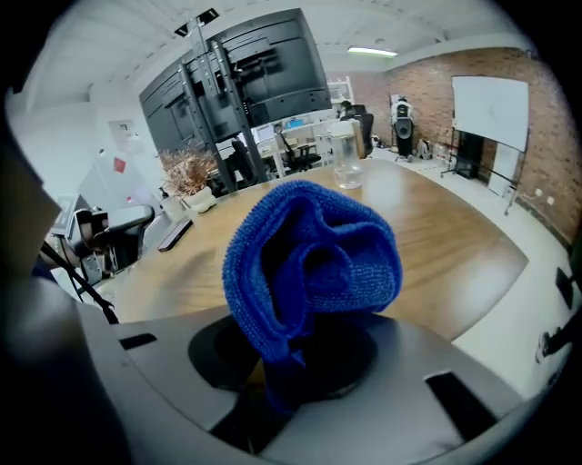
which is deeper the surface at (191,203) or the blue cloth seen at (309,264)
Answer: The surface at (191,203)
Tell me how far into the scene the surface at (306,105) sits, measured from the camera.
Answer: Around 21.1 inches
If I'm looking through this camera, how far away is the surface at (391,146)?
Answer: Around 111.8 inches
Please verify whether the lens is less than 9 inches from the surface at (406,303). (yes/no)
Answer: Yes
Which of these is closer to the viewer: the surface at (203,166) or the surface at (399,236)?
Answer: The surface at (399,236)
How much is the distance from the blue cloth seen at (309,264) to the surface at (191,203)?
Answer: Around 23.0 inches
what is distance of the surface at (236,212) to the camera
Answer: Around 15.8 inches
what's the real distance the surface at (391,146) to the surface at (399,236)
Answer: Around 171.8 inches
